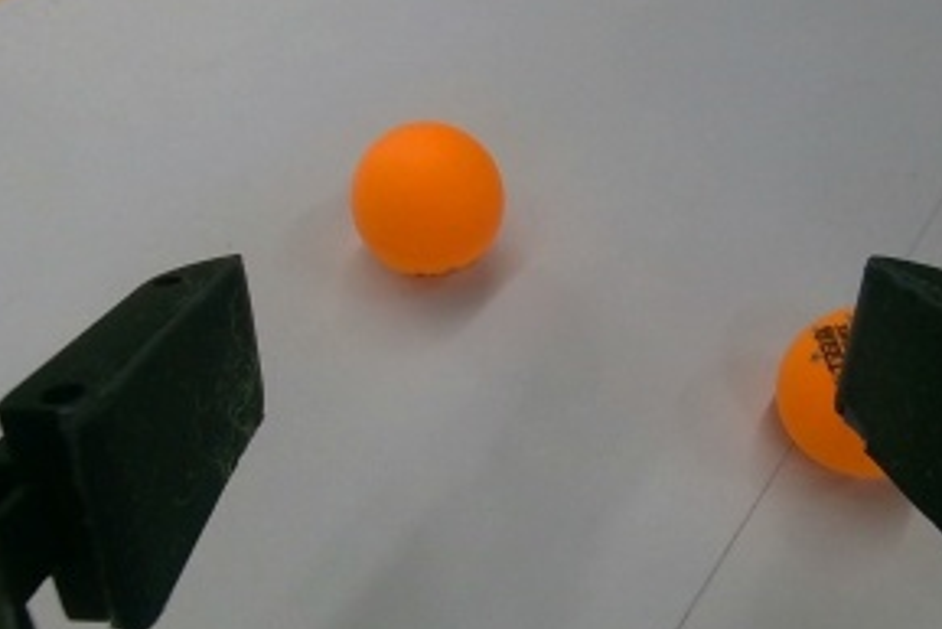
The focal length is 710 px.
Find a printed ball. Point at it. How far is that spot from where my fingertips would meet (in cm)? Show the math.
Where the fingertips would meet: pixel (535, 324), depth ≈ 10.8 cm
Printed ball: pixel (813, 409), depth ≈ 15.7 cm
Ahead = object depth − fingertip depth = 15.7 − 10.8 = 4.9 cm
Right of the fingertips ≈ 6.4 cm
Down from the fingertips ≈ 1.7 cm
Straight-line distance = √(ahead² + right² + down²) = √(4.9² + 6.4² + 1.7²) = 8.2 cm
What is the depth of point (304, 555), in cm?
15.3
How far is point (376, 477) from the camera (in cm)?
16.4
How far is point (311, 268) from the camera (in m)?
0.196
